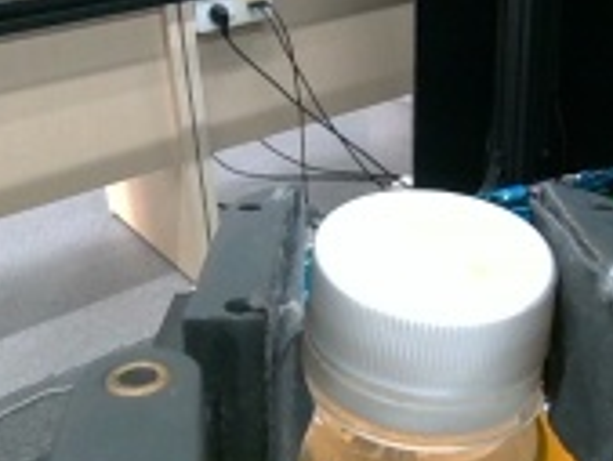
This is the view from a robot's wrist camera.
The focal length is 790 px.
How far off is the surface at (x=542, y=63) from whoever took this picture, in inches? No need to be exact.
The distance between the lens and the surface at (x=542, y=63) is 55 inches.
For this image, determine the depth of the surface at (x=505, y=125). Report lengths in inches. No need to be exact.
The distance from the camera to the surface at (x=505, y=125) is 58 inches.
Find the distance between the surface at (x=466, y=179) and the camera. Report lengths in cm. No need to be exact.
The surface at (x=466, y=179) appears at a camera distance of 155 centimetres.
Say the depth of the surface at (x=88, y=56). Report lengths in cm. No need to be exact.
Seen from the camera, the surface at (x=88, y=56) lies at a depth of 145 centimetres.
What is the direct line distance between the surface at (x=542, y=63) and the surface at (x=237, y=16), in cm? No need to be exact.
The segment joining the surface at (x=542, y=63) and the surface at (x=237, y=16) has a length of 59 centimetres.
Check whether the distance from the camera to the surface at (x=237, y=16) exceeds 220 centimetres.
no
